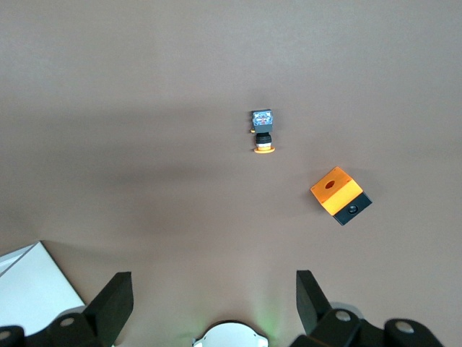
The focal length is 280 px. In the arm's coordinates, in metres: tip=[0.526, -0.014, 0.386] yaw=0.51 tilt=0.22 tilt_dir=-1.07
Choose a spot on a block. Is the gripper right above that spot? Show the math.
Block: at (341, 195)
Where the gripper would land: (225, 139)
Offset right in the image: about 0.207 m
Offset up in the image: about -0.088 m
Image right, in the arm's axes = (cos(yaw), sin(yaw)) = (cos(0.51), sin(0.51)) = (0.873, 0.488)
Image up, in the arm's axes = (-sin(yaw), cos(yaw)) = (-0.488, 0.873)
Move = offset right * image right + offset up * image up = 0.207 * (0.873, 0.488) + (-0.088) * (-0.488, 0.873) = (0.224, 0.024) m
Goal = tip + move = (0.526, -0.014) + (0.224, 0.024) = (0.750, 0.010) m
Distance to move = sqrt(0.224^2 + 0.024^2) = 0.225 m
Lined up (within 0.02 m)? 0.225 >= 0.02, so no
